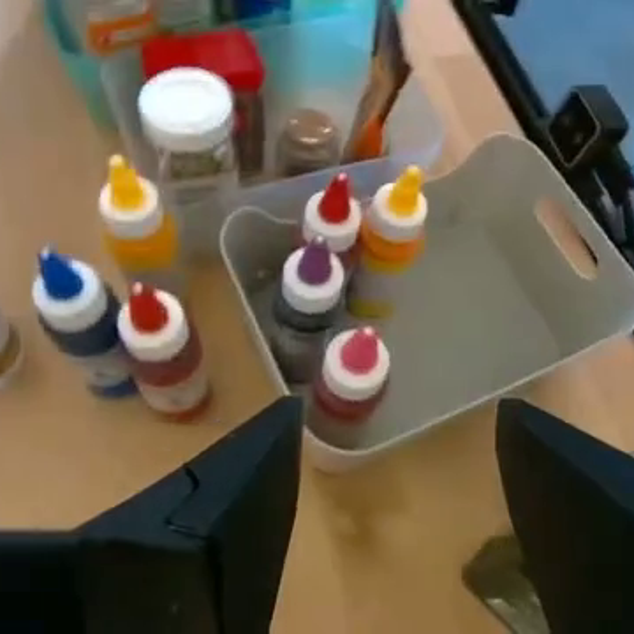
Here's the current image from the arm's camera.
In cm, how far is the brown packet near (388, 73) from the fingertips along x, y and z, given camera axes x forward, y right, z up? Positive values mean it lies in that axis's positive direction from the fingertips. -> (19.7, 1.3, 15.4)
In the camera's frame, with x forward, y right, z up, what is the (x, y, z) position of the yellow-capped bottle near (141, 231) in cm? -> (26.5, -9.5, 4.2)
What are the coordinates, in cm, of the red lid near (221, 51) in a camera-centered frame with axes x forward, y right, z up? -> (33.2, -7.3, 15.9)
